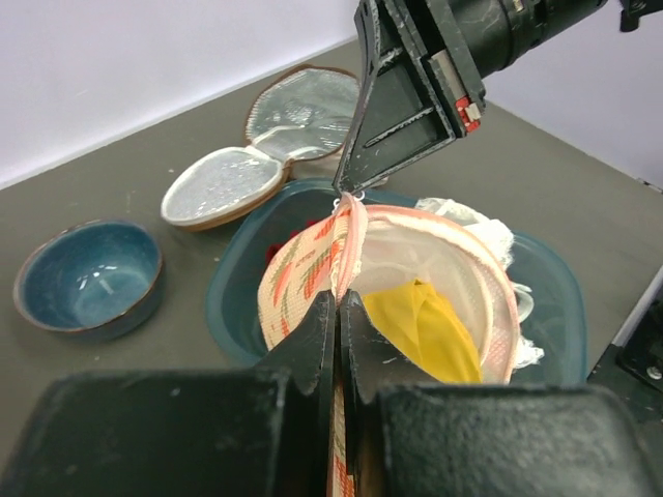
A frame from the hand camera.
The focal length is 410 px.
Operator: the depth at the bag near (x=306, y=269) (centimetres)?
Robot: 17.6
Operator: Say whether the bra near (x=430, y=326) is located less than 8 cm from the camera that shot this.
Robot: No.
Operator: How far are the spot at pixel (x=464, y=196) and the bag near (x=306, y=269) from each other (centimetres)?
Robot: 47.8
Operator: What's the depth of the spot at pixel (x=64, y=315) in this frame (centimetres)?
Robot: 42.6
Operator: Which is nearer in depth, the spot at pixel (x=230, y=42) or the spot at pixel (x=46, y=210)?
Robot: spot at pixel (x=46, y=210)
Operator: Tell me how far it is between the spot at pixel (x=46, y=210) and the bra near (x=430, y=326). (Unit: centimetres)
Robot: 57.6
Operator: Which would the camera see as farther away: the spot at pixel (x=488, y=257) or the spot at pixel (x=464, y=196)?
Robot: spot at pixel (x=464, y=196)
